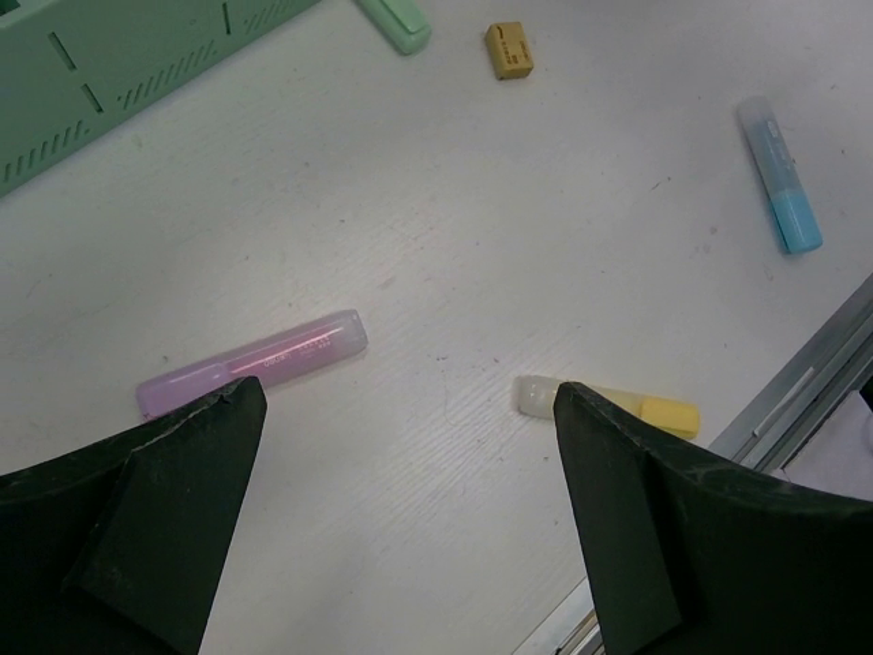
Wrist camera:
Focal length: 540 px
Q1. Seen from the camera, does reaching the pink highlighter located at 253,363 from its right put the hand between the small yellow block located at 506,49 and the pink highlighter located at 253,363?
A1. Yes

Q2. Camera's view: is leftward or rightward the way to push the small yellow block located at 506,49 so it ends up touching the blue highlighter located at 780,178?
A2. Rightward

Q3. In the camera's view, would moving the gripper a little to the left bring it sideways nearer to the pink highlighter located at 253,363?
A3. Yes

